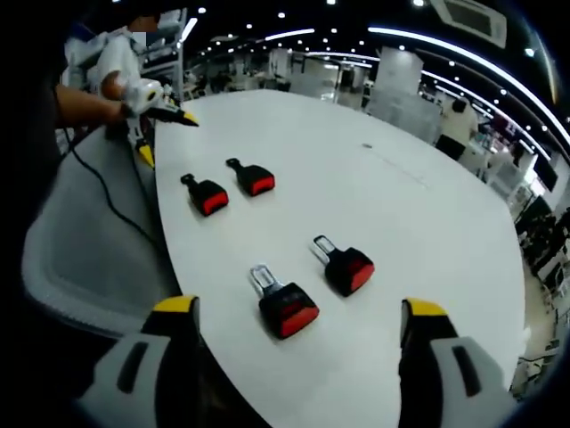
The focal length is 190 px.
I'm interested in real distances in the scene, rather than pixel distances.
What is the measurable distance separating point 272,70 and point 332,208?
478.5cm

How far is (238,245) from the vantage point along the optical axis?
0.249 m

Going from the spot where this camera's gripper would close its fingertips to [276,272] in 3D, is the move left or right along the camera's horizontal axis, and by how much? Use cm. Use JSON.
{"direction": "left", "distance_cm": 2.2}

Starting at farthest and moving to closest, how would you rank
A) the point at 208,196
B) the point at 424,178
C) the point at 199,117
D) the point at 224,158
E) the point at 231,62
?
the point at 231,62 > the point at 199,117 > the point at 424,178 > the point at 224,158 > the point at 208,196

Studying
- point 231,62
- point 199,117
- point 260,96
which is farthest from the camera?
point 231,62

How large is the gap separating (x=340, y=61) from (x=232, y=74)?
8.665 feet

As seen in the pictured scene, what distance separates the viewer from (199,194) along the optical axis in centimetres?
27.2

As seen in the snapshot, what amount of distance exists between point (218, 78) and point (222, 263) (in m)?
4.943

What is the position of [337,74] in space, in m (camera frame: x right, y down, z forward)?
(1.126, -3.484, 3.485)

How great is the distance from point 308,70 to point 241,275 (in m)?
4.885

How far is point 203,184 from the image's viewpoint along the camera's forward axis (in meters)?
0.299

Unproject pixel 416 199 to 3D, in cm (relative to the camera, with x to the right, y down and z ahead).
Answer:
(29.6, -4.5, 37.5)

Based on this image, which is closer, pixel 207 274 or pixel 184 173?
pixel 207 274

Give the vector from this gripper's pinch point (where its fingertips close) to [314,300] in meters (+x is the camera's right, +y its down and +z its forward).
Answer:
(0.023, 0.034, 0.078)

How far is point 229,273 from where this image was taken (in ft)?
0.716

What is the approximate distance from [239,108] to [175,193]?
0.766 m

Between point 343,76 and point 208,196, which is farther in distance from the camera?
point 343,76

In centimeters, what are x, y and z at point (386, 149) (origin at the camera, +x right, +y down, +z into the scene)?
(33.7, -24.6, 58.0)

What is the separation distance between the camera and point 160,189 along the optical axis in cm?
32.6

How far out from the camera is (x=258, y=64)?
3.380m

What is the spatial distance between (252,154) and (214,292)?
0.346 metres

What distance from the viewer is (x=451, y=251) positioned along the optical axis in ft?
0.881

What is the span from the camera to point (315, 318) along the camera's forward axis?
188 millimetres

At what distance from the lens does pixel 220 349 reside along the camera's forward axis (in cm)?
15.2

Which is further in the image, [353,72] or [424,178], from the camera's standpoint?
[353,72]

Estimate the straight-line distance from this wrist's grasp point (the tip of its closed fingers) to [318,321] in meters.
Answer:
0.084

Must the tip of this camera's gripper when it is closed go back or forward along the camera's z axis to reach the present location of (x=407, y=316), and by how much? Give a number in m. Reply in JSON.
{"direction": "back", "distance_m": 0.052}
